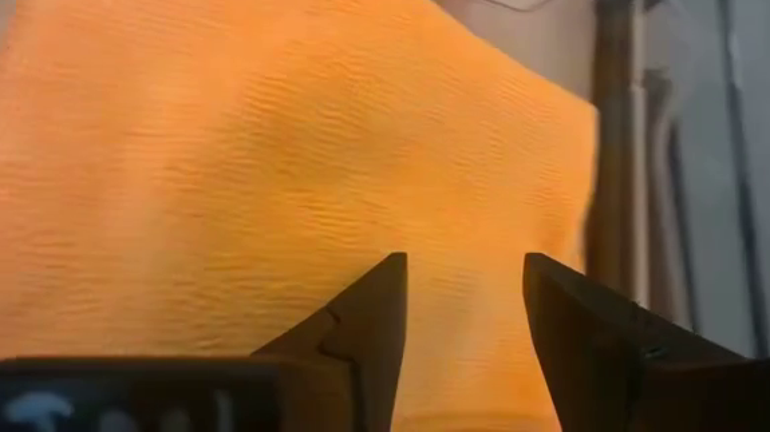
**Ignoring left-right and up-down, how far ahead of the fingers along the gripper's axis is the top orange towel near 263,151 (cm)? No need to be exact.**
1 cm

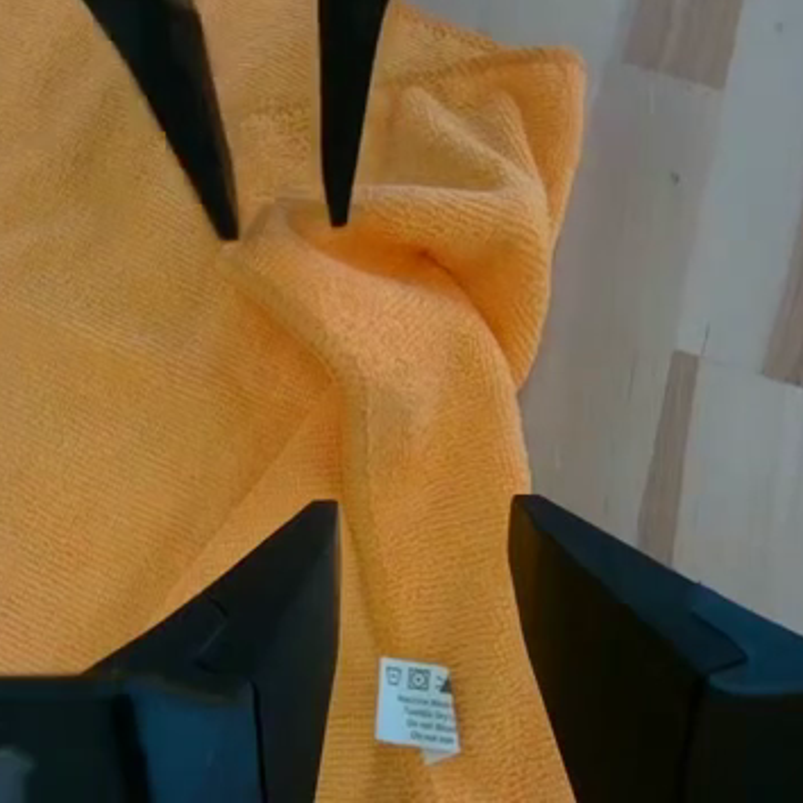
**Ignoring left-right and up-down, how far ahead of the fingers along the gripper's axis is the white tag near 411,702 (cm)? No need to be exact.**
6 cm

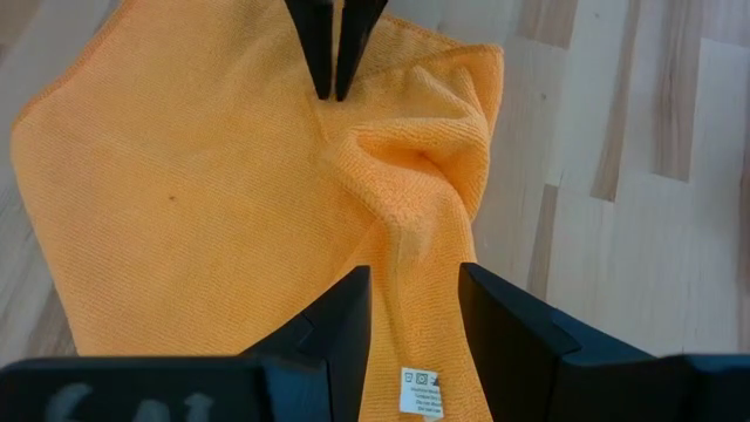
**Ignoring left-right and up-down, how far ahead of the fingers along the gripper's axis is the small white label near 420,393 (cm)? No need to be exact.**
5 cm

